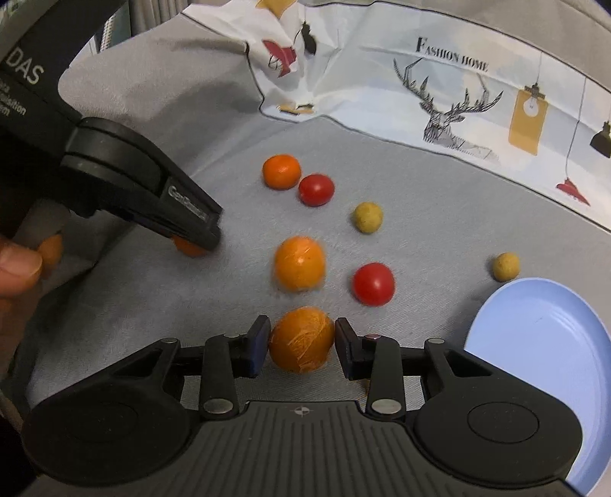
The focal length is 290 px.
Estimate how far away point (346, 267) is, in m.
0.229
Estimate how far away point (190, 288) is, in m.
0.214
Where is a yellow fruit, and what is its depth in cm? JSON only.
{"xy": [506, 266], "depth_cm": 21.0}
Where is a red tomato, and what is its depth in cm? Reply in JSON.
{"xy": [374, 280], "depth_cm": 19.5}
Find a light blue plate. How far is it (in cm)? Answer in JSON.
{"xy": [535, 328], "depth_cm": 17.8}
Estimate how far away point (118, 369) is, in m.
0.065
